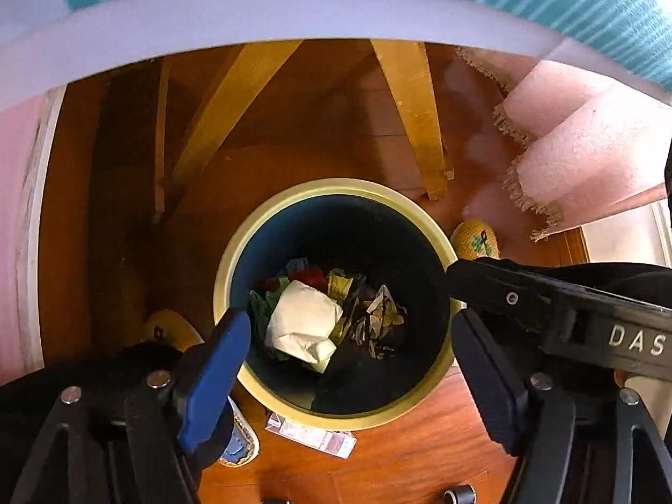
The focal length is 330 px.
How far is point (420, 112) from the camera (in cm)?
29.5
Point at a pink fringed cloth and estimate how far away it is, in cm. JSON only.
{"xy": [579, 156], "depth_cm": 39.6}
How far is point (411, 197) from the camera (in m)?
0.623
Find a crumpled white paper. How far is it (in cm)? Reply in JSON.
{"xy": [303, 322], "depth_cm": 35.4}
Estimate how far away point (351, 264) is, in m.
0.471
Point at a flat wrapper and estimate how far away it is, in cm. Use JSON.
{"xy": [311, 436], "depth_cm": 42.6}
